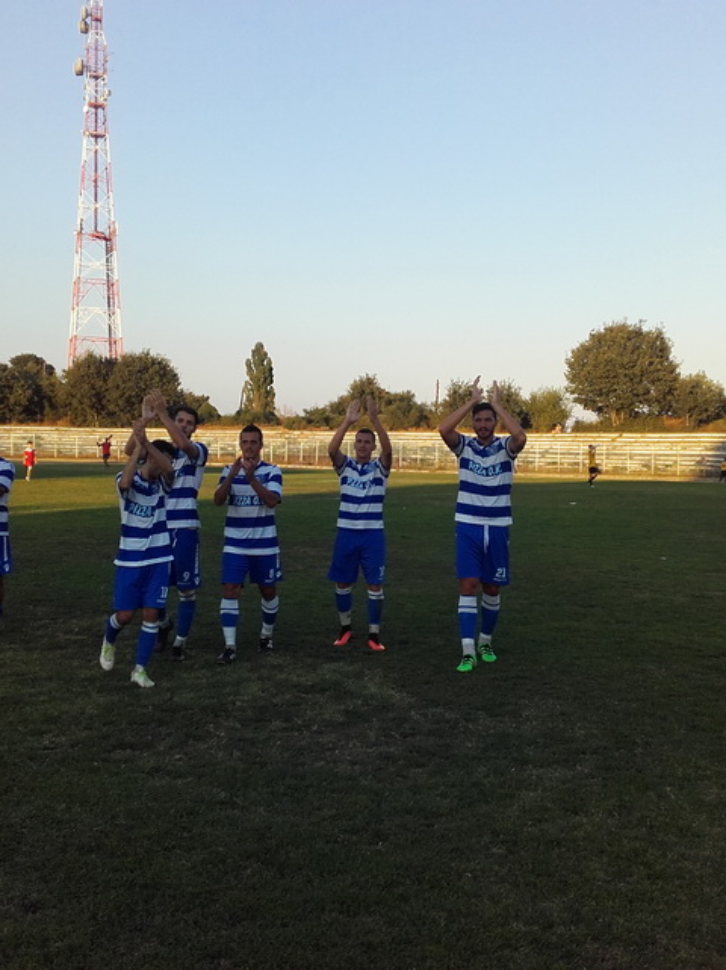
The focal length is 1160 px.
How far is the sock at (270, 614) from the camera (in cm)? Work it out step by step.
Edges: (269, 597), (269, 639)
Actual size: about 32.7 cm
Size in pixels = 639 - 597 = 42 px
Distance = focal length * actual size / size in pixels = 1160 * 32.7 / 42 = 903.1 cm
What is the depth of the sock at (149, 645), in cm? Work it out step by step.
Edges: (152, 623), (145, 668)
Actual size: about 30.3 cm
Size in pixels = sqrt((152 - 145)^2 + (668 - 623)^2) = 46 px
Distance = focal length * actual size / size in pixels = 1160 * 30.3 / 46 = 764.1 cm
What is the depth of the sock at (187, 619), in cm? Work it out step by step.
Edges: (188, 593), (181, 639)
Actual size: about 34.8 cm
Size in pixels = sqrt((188 - 181)^2 + (639 - 593)^2) = 47 px
Distance = focal length * actual size / size in pixels = 1160 * 34.8 / 47 = 858.9 cm
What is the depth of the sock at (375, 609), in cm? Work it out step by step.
Edges: (375, 589), (375, 633)
Actual size: about 35.0 cm
Size in pixels = 633 - 589 = 44 px
Distance = focal length * actual size / size in pixels = 1160 * 35.0 / 44 = 922.7 cm
